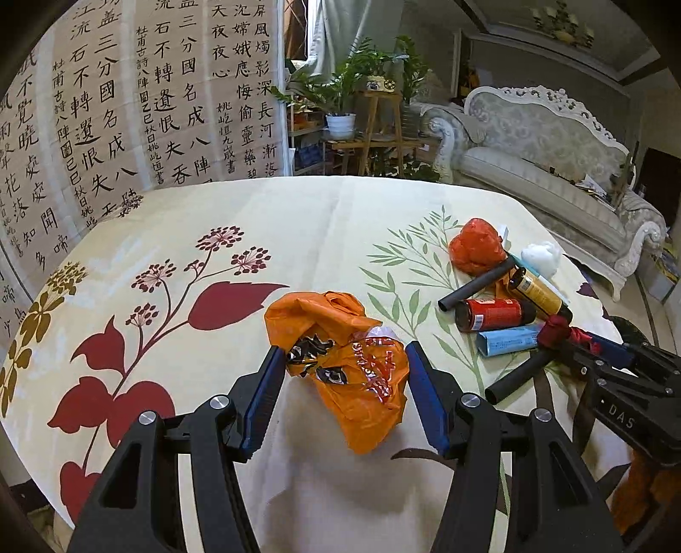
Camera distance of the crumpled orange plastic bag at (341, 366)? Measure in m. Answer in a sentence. From the lens, the crumpled orange plastic bag at (341, 366) is about 0.110 metres away.
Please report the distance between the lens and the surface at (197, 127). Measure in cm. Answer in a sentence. The surface at (197, 127) appears at a camera distance of 70.1 centimetres.
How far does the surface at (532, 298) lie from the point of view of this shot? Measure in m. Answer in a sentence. In camera coordinates, the surface at (532, 298) has a depth of 0.176 metres.
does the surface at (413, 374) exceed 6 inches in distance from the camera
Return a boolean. False
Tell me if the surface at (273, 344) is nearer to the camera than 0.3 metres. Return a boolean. True
